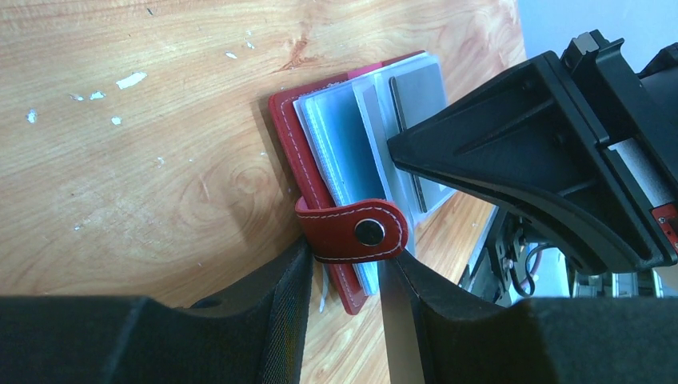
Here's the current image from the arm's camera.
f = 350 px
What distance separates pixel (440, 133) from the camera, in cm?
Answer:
17.5 centimetres
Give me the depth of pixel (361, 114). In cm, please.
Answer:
17.0 centimetres
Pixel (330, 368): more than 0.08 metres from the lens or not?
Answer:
yes
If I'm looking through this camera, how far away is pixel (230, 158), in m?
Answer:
0.125 metres
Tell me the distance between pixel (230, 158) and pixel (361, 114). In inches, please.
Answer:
2.8 inches
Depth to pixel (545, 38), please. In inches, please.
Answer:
22.3 inches
